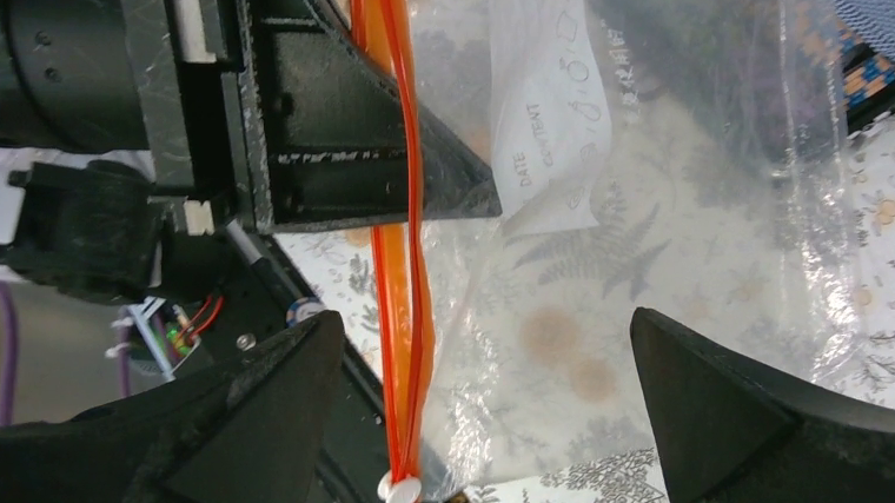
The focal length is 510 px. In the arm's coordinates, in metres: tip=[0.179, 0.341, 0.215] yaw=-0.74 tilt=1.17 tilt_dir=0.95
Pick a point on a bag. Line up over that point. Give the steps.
Bag: at (658, 87)
Going straight down, the gripper lands at: (576, 368)
Offset right in the picture ≈ 0.072 m
Offset up in the picture ≈ 0.200 m
Picture right, in the arm's axes = (cos(yaw), sin(yaw)) = (cos(-0.74), sin(-0.74)) = (0.738, -0.674)
Picture up, in the arm's axes = (-sin(yaw), cos(yaw)) = (0.674, 0.738)
Move = offset right × picture right + offset up × picture up = 0.072 × (0.738, -0.674) + 0.200 × (0.674, 0.738) = (0.188, 0.099) m
Target = tip + move = (0.179, 0.341) + (0.188, 0.099) = (0.367, 0.440) m
Length of the move = √(0.188² + 0.099²) = 0.212 m
Lined up before the move (within 0.02 m)? 0.212 ≥ 0.02, so no
